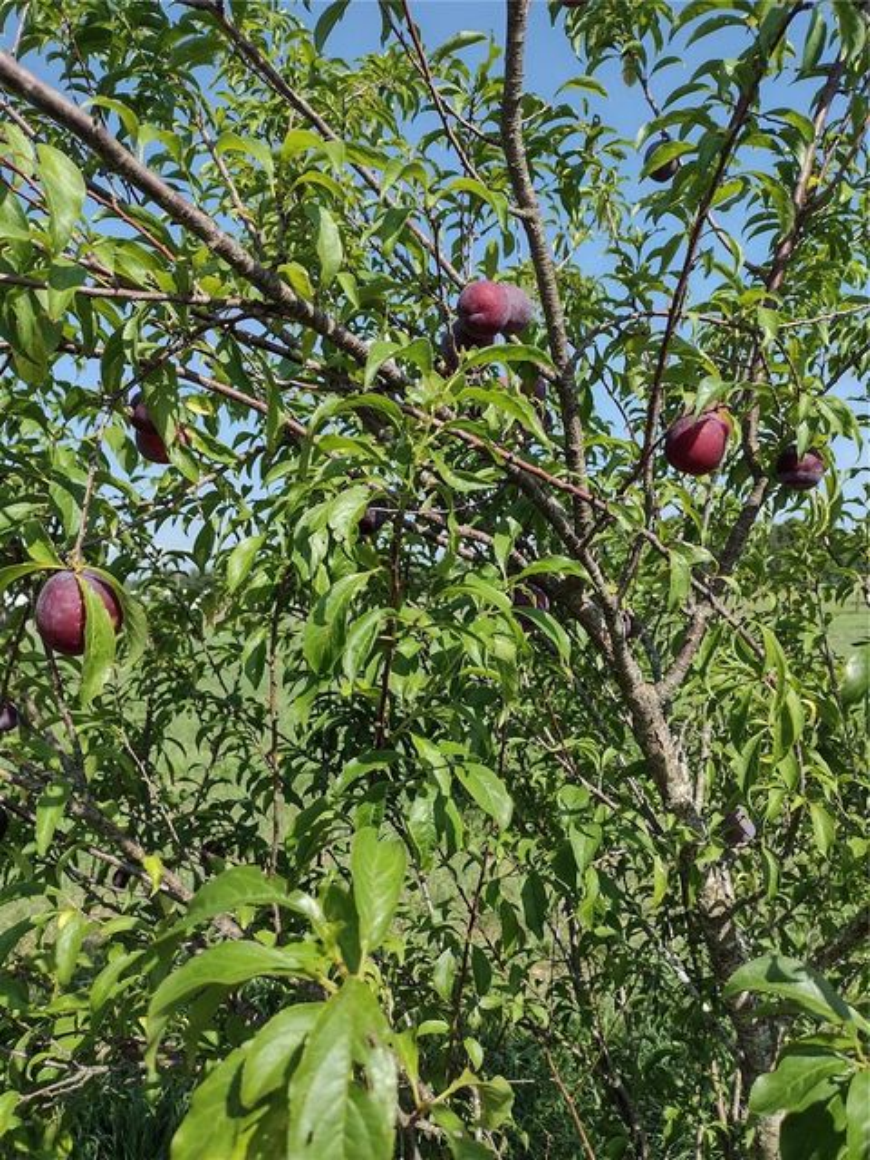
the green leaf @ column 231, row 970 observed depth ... 573 mm.
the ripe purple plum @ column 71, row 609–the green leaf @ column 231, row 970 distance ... 299 mm.
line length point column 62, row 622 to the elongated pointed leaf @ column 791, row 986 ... 463 mm.
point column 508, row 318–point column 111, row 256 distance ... 333 mm.
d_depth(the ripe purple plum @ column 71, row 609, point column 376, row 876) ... 160 mm.
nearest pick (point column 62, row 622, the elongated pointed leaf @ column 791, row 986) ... The elongated pointed leaf @ column 791, row 986.
